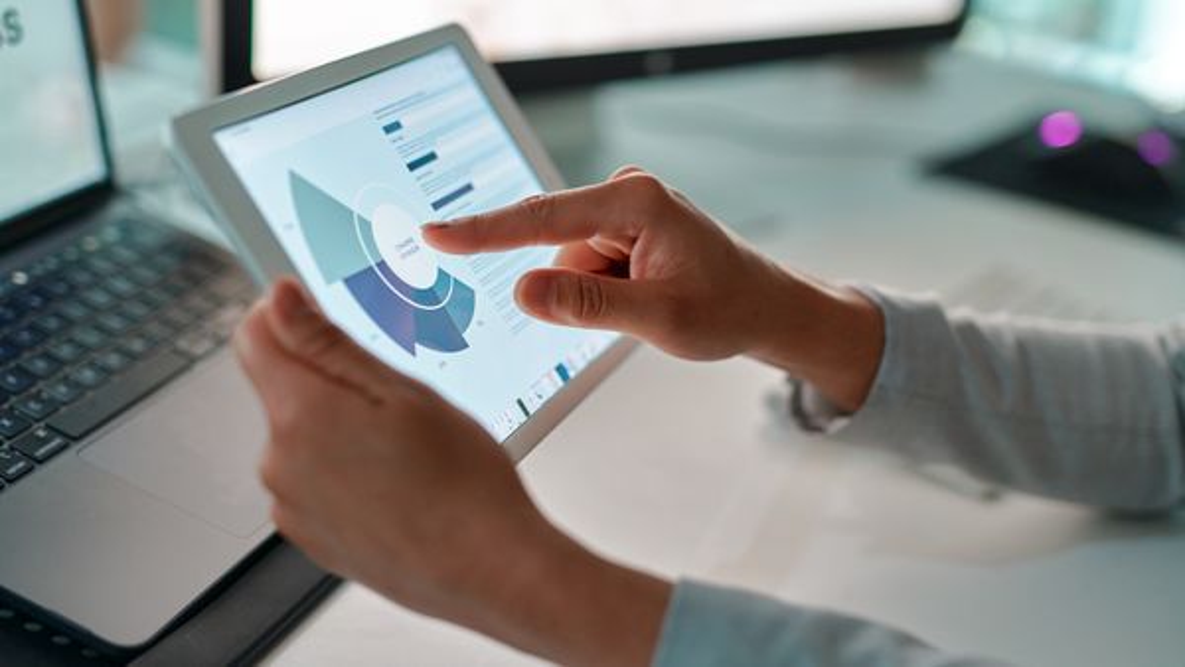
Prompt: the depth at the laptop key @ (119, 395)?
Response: around 86.4 centimetres

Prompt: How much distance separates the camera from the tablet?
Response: around 78.5 centimetres

